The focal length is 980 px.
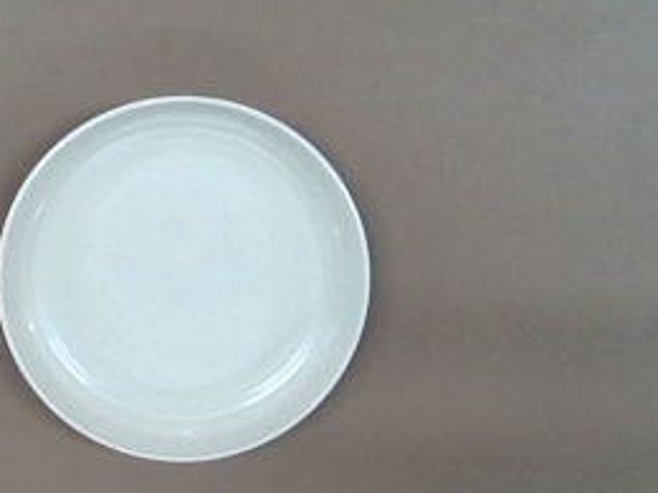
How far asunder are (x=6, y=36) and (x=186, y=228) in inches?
5.46

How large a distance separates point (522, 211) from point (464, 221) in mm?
33

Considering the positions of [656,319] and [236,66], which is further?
[656,319]

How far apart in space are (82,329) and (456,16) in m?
0.261

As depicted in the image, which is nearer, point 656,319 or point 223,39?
point 223,39

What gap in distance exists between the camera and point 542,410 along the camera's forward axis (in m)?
0.581

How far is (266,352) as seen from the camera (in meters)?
0.545

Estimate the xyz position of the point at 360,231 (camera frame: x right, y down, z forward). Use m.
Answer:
(0.015, -0.008, 0.523)

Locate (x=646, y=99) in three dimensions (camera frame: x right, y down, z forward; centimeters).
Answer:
(16.8, -7.8, 56.2)

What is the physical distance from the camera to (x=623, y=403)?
1.928 feet

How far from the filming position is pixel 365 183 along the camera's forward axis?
545 millimetres

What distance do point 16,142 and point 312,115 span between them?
0.159 m

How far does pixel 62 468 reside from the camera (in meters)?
0.543

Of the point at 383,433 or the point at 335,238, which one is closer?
the point at 335,238

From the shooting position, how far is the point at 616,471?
0.594m

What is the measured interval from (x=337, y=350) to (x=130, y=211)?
13.5 cm

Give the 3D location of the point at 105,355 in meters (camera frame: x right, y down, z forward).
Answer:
(-0.124, 0.060, 0.531)

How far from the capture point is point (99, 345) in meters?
0.529

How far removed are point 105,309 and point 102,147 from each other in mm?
89

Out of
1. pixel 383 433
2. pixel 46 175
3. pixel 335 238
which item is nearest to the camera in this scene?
pixel 46 175

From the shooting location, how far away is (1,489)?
1.769ft

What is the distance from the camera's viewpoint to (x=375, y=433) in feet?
1.863

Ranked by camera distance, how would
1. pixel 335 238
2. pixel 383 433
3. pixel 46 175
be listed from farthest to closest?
1. pixel 383 433
2. pixel 335 238
3. pixel 46 175
